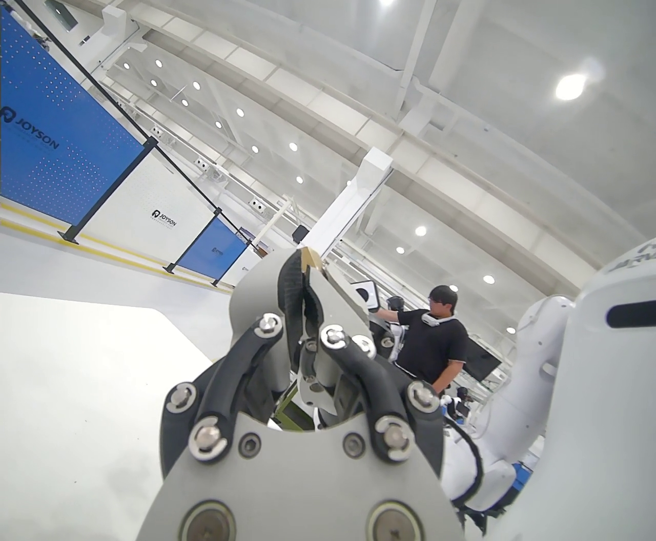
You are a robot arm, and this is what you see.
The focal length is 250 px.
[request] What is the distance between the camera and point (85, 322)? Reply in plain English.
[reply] Point (85, 322) is at a depth of 0.44 m.
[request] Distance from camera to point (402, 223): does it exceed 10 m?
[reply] no
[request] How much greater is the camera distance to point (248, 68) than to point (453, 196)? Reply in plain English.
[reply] Compared with point (453, 196), point (248, 68) is farther from the lens by 0.81 m.
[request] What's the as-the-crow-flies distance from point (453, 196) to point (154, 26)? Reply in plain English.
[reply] A string stretched from point (453, 196) to point (154, 26) would measure 8.65 m.
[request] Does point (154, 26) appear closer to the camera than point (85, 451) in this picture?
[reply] no
